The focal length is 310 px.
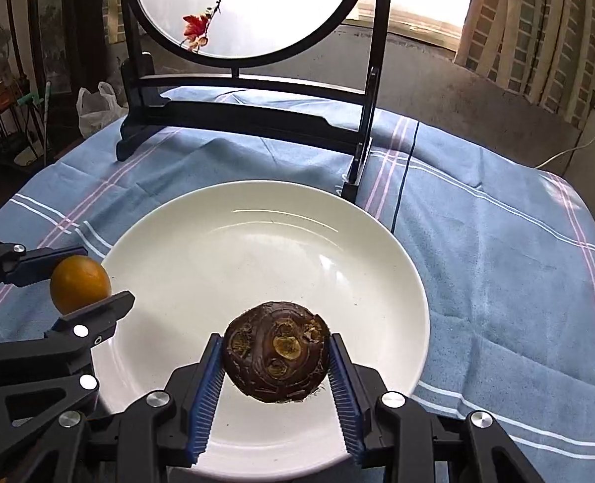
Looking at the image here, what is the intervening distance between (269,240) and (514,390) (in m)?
0.261

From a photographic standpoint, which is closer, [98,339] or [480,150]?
[98,339]

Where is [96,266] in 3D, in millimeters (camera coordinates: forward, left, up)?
(142, 110, -12)

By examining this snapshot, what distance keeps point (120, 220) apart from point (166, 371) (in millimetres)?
190

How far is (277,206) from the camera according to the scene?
29.2 cm

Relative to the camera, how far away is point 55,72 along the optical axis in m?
1.037

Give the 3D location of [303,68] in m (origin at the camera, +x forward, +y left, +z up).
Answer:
(0.952, -0.031, 0.611)

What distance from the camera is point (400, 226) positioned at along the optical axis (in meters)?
0.317

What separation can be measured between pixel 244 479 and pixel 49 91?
75.97 inches

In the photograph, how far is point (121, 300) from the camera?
0.462ft

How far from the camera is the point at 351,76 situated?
3.001 feet

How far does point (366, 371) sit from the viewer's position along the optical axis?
0.092 meters

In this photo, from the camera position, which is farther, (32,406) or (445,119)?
(445,119)

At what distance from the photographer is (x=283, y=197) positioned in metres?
0.292

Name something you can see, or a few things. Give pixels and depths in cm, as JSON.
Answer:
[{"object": "dark brown wrinkled fruit", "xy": [275, 351], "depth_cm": 10.3}, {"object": "plate", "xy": [250, 250], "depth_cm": 27.0}, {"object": "blue cloth", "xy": [498, 250], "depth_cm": 30.2}]

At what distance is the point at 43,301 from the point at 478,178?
577 mm

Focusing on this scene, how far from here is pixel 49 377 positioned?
0.084m

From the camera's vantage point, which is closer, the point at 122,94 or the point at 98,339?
the point at 98,339
